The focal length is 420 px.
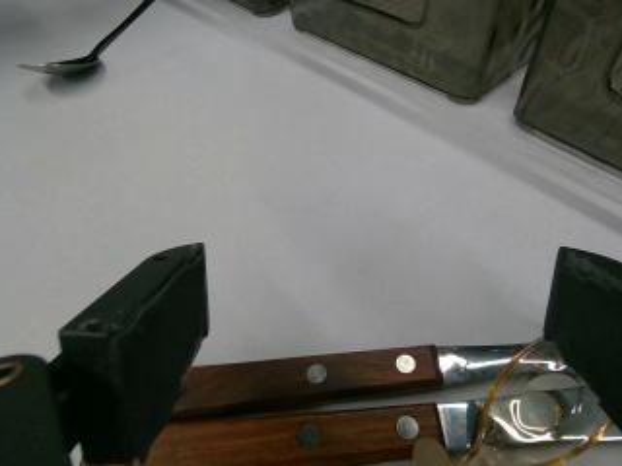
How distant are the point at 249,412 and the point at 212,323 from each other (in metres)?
0.037

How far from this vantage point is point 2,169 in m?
0.221

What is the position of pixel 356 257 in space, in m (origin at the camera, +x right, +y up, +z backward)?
(0.018, -0.009, -0.161)

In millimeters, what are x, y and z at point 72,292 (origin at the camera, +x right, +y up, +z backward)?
(-90, -23, -165)

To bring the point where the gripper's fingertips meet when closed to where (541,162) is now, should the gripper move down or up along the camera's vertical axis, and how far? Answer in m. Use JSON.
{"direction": "up", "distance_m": 0.039}

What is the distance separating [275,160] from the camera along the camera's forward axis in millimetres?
204

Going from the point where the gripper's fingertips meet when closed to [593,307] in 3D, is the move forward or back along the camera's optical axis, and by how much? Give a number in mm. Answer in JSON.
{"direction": "back", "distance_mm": 36}

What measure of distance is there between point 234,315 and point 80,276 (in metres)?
0.067

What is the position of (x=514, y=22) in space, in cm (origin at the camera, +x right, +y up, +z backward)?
(9.8, 10.1, -19.7)

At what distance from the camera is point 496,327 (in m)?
0.137

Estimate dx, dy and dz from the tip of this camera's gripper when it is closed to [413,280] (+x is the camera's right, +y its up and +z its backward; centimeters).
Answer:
(2.2, -1.1, -4.0)

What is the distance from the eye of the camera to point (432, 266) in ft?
0.508

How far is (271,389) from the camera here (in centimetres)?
12.4

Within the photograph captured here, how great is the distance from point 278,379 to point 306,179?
95mm

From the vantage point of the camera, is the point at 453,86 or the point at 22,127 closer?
the point at 453,86

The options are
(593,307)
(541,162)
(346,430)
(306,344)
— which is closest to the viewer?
(593,307)

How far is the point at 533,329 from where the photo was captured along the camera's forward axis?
135mm

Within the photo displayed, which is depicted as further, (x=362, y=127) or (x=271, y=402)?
(x=362, y=127)

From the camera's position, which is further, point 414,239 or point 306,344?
point 414,239

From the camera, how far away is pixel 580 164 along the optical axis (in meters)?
0.181

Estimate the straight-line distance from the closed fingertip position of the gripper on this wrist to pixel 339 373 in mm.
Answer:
38

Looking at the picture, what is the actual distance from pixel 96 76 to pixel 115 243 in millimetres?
151

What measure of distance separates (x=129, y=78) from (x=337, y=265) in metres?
0.197

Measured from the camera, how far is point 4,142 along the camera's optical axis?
236 mm

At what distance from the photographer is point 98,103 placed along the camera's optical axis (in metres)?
0.252

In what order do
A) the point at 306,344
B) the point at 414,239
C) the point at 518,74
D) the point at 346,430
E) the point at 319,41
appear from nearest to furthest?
the point at 346,430, the point at 306,344, the point at 414,239, the point at 518,74, the point at 319,41
